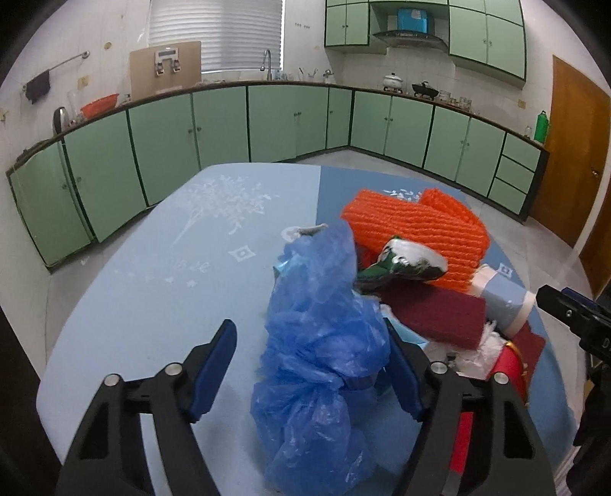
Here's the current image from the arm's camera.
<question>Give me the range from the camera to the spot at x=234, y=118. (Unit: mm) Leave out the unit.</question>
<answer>1399</answer>
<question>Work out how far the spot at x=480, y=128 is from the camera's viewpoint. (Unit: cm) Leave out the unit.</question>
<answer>136.1</answer>
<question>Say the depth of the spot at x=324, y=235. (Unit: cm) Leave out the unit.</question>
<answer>14.5</answer>
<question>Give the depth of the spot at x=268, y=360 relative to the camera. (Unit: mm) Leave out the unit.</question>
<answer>98</answer>
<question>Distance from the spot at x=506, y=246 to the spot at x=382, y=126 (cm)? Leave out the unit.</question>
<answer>168.3</answer>
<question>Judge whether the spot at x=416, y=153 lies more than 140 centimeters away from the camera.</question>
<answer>yes</answer>
